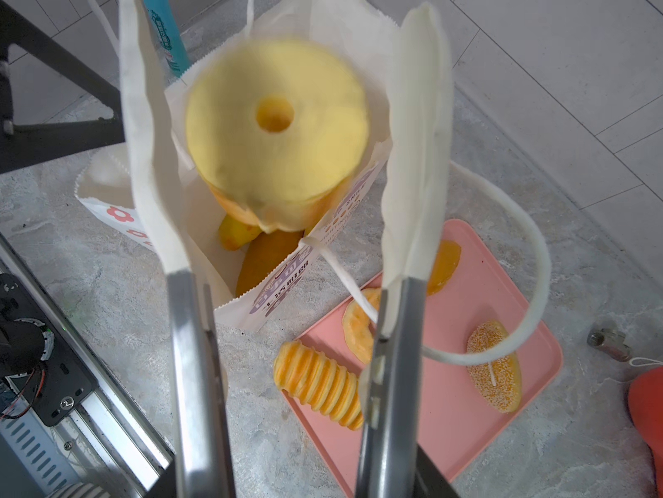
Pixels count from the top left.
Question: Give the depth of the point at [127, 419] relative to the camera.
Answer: about 330mm

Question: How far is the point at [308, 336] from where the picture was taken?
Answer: about 400mm

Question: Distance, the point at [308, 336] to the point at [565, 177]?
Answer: about 523mm

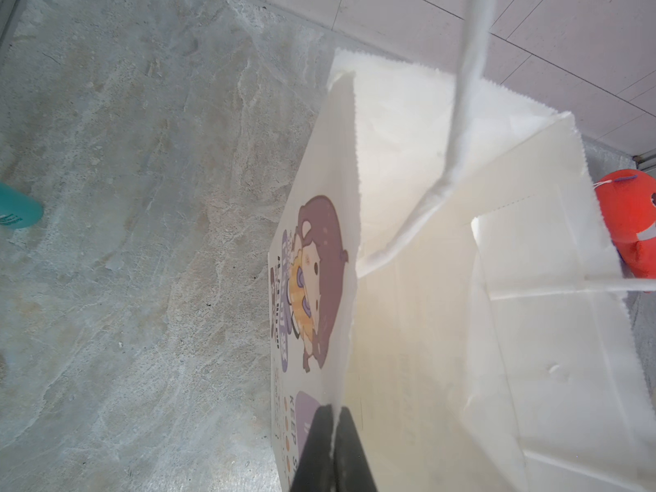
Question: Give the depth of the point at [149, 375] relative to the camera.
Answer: about 276mm

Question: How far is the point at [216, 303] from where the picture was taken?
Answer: about 310mm

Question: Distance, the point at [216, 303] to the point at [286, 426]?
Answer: about 185mm

